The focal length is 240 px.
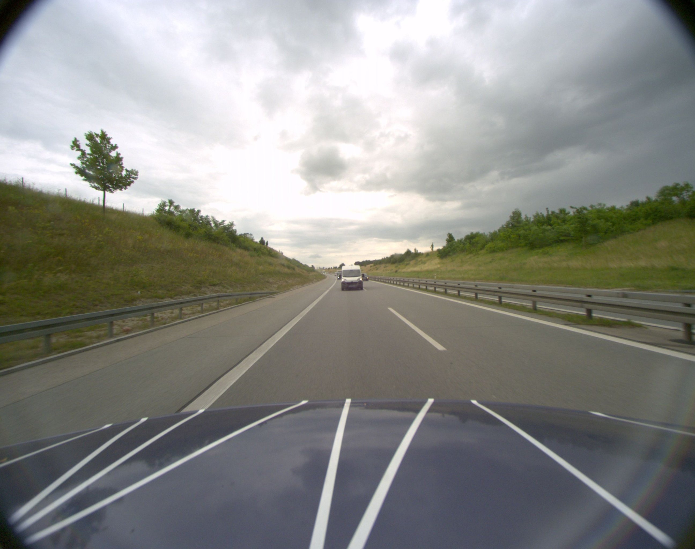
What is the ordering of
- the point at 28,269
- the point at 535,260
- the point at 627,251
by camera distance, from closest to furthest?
the point at 28,269 → the point at 627,251 → the point at 535,260

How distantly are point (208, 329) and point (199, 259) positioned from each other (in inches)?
649

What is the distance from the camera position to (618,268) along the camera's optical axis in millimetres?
22479

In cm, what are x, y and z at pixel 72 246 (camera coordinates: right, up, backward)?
(-1304, 144, -1152)

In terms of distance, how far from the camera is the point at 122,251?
14126 millimetres

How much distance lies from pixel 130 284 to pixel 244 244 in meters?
31.4

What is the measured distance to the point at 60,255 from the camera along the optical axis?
10.4 meters

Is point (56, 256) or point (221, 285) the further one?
point (221, 285)

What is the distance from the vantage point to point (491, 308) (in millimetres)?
10417

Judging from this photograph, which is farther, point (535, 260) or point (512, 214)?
point (512, 214)

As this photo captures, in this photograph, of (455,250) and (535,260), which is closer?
(535,260)

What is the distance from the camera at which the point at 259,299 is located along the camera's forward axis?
1736 cm

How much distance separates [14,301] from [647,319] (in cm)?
1668

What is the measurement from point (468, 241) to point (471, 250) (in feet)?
19.2

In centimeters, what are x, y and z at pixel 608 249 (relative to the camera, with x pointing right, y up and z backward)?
(2882, 304, -2709)

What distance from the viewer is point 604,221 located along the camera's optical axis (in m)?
30.3

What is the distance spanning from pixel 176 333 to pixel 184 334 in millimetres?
429

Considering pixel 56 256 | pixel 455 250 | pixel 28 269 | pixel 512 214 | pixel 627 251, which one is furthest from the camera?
pixel 455 250

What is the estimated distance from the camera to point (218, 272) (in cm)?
2070

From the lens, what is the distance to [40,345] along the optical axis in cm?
489

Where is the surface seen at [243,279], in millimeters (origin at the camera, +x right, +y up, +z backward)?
(-9996, -247, -23184)

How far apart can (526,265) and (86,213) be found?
45.8 metres

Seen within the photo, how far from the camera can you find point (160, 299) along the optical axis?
1185 centimetres
